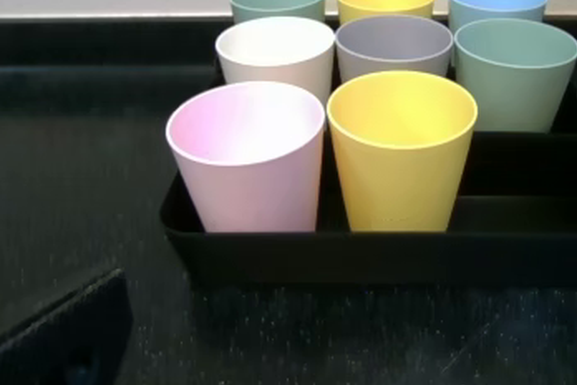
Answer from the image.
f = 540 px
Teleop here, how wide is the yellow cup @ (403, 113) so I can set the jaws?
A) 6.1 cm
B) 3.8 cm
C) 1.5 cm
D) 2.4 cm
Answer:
A
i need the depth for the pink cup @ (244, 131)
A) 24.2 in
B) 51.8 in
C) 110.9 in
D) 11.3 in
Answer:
D
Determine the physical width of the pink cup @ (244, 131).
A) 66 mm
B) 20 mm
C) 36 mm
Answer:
A
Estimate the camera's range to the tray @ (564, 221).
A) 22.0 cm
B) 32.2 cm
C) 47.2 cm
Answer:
B
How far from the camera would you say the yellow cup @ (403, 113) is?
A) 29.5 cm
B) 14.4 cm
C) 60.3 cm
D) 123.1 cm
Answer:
A
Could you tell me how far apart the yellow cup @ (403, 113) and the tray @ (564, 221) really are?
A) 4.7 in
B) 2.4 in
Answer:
A
